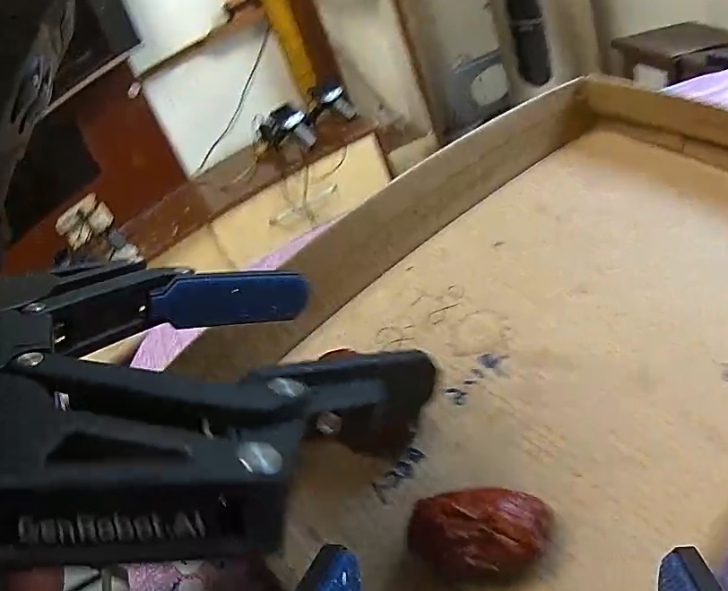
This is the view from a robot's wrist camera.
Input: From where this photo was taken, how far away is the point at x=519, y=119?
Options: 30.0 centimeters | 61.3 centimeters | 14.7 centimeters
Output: 30.0 centimeters
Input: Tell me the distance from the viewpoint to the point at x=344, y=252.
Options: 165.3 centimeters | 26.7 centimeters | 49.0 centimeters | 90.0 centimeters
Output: 26.7 centimeters
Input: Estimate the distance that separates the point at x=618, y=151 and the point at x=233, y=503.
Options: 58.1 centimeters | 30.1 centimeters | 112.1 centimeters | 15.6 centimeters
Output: 30.1 centimeters
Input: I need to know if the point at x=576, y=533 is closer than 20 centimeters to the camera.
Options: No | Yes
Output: Yes
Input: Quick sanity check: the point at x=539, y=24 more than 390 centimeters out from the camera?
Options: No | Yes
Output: No
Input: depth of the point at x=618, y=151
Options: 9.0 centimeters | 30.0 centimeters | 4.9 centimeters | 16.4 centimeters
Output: 30.0 centimeters
